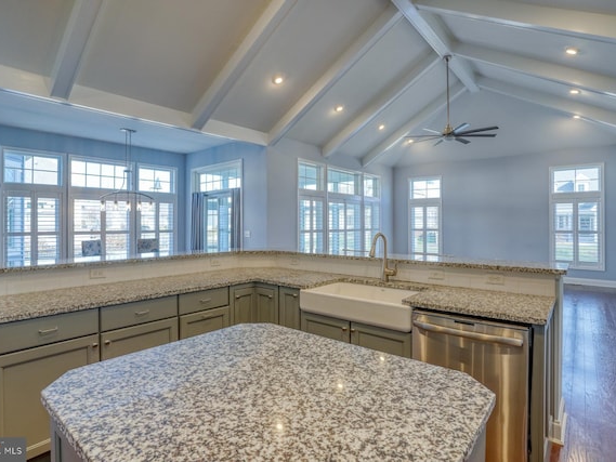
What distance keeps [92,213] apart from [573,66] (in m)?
8.03

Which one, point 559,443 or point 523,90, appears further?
point 523,90

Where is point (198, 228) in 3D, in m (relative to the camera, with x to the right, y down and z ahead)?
(-2.34, -0.05, 7.42)

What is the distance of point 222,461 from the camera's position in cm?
63

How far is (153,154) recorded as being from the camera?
7.41 m

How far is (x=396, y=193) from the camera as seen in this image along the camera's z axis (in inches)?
396

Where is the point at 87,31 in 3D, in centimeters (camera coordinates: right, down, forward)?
(-195, -176, 304)

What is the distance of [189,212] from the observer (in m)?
7.76

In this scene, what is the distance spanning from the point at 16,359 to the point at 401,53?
5674 mm

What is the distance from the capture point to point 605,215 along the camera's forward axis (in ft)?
24.4

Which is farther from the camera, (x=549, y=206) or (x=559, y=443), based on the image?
(x=549, y=206)

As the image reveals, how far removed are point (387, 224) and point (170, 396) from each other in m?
9.26

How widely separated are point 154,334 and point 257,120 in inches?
163

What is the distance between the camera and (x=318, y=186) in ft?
24.2

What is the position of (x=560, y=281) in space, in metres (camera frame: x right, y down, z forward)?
(1.58, 0.32, 2.25)

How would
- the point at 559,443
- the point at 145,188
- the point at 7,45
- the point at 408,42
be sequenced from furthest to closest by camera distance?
the point at 145,188 → the point at 408,42 → the point at 7,45 → the point at 559,443

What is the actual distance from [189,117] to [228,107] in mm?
581

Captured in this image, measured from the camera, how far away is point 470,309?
6.40ft

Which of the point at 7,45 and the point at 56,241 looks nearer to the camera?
the point at 7,45

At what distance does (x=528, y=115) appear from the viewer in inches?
291

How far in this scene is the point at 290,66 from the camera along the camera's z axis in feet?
15.2

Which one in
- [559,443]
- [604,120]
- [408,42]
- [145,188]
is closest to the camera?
[559,443]

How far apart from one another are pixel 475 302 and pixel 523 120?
23.1ft
